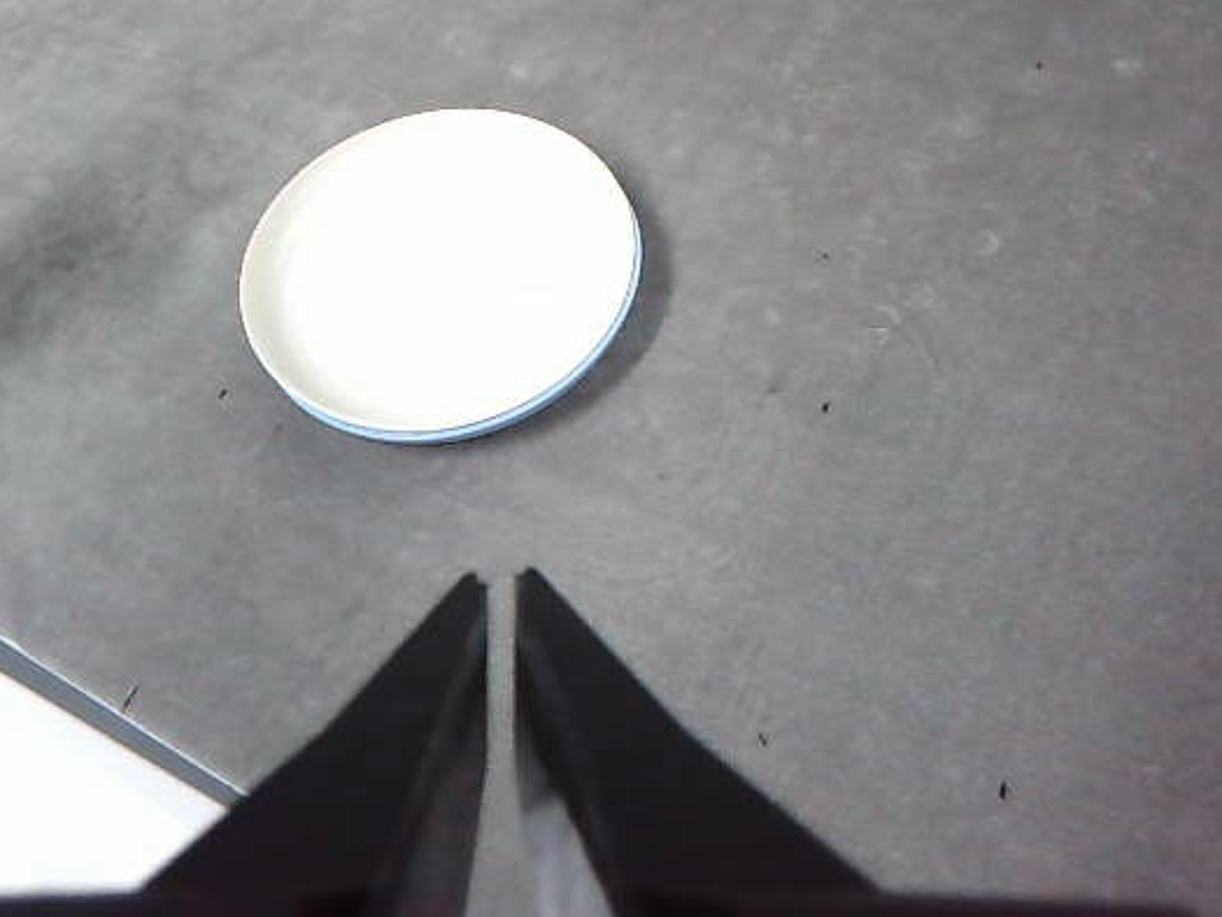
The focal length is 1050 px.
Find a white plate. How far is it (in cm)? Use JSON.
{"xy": [438, 275], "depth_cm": 54.3}
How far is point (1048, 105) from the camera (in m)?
0.534
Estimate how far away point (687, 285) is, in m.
0.519
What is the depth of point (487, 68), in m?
0.651
